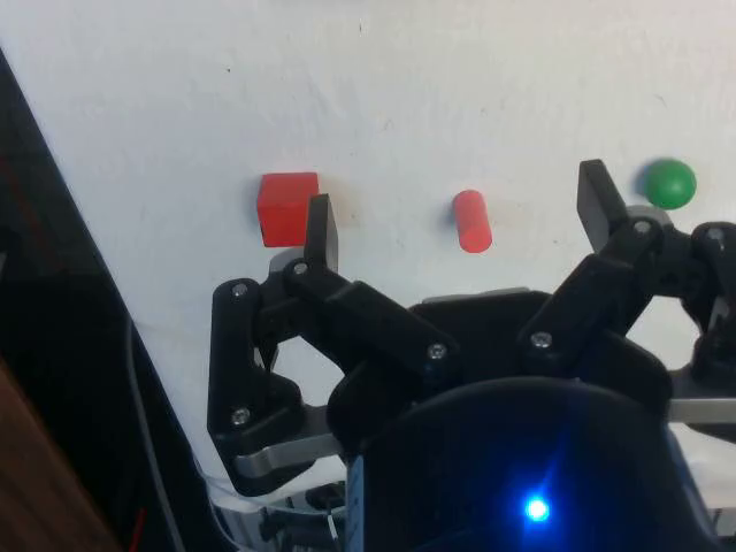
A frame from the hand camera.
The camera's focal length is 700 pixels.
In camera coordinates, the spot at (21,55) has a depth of 57.4 cm.
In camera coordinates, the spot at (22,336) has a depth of 158.7 cm.
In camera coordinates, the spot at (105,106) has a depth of 60.2 cm.
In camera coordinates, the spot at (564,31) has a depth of 55.7 cm.
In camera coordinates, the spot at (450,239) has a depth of 69.0 cm.
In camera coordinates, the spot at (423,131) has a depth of 61.5 cm.
